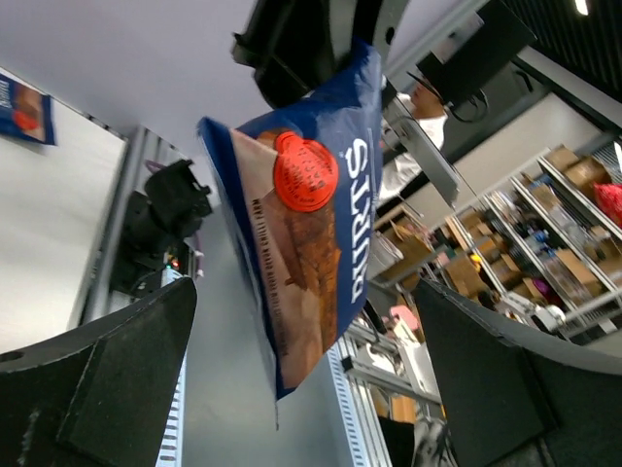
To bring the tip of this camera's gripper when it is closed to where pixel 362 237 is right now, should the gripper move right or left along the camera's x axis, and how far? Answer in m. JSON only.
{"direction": "right", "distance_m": 0.024}

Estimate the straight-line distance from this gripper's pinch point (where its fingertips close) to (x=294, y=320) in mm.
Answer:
15

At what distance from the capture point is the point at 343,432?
67.3 centimetres

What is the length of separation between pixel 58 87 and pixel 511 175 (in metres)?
4.299

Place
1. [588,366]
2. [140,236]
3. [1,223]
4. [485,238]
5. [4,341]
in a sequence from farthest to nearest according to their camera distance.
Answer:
1. [485,238]
2. [140,236]
3. [1,223]
4. [4,341]
5. [588,366]

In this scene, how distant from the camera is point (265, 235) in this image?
12.5cm

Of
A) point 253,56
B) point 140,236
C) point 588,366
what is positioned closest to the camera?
point 588,366

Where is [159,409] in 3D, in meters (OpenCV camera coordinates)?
(-0.046, 0.052, 0.113)

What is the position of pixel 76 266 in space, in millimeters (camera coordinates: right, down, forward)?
(-298, 37, 474)

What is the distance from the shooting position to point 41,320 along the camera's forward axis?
404mm

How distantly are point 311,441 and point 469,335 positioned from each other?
0.585 meters

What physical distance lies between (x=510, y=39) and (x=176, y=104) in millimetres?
703

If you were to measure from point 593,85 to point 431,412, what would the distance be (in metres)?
4.536

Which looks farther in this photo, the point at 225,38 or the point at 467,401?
the point at 225,38

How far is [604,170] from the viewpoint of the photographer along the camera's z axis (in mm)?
3570

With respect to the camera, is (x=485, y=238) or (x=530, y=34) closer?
(x=530, y=34)

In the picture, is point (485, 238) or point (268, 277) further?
point (485, 238)

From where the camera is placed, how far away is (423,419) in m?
1.044

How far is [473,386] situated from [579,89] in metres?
5.154

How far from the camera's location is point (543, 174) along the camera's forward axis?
3.907m

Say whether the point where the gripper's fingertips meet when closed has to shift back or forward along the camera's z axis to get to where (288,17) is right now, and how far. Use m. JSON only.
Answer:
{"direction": "forward", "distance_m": 0.052}

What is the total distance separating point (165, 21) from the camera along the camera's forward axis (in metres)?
0.643

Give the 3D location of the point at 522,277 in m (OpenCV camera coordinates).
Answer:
(2.003, 0.389, 3.587)

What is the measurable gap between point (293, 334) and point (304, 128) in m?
0.081

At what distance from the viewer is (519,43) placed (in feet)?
2.547

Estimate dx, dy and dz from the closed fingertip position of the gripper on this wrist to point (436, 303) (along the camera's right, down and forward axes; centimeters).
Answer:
(4.4, 0.3, -2.2)

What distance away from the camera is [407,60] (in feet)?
2.448
